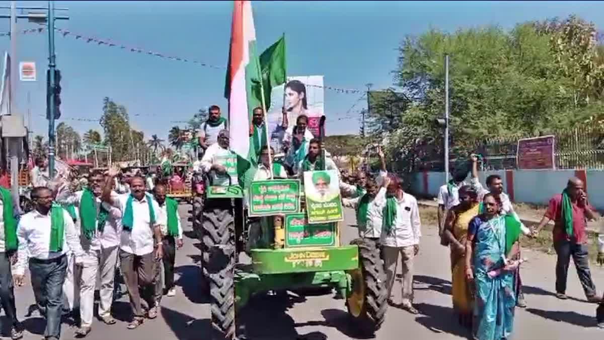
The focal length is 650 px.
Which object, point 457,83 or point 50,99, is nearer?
point 50,99

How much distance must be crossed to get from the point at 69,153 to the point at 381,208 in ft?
196

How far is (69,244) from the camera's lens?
23.6ft

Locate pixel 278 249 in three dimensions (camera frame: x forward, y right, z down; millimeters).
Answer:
(6492, -235, 798)

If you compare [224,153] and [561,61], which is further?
[561,61]

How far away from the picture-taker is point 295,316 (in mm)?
8359

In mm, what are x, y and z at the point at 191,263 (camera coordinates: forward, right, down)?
(12984, -2226, 1868)

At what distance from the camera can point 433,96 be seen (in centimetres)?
2994

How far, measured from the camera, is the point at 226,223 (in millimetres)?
7340

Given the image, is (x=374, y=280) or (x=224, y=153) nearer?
(x=374, y=280)

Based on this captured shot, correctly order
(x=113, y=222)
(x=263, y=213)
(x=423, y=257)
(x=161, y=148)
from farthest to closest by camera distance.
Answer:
(x=161, y=148)
(x=423, y=257)
(x=113, y=222)
(x=263, y=213)

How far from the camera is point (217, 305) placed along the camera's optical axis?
6703 millimetres

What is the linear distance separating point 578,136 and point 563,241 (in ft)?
37.6

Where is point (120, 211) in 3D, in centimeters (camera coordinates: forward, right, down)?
(781, -220, 50)

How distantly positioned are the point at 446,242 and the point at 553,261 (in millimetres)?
5464

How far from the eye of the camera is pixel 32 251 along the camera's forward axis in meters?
6.97

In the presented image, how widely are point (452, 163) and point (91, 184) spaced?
2177cm

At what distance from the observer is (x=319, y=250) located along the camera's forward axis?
641 centimetres

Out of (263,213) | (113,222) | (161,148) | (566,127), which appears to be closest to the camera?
(263,213)

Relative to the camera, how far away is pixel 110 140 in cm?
5178

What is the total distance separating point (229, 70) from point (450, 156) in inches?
917

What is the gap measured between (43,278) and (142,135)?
57.2 metres

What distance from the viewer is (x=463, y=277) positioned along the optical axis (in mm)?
7426
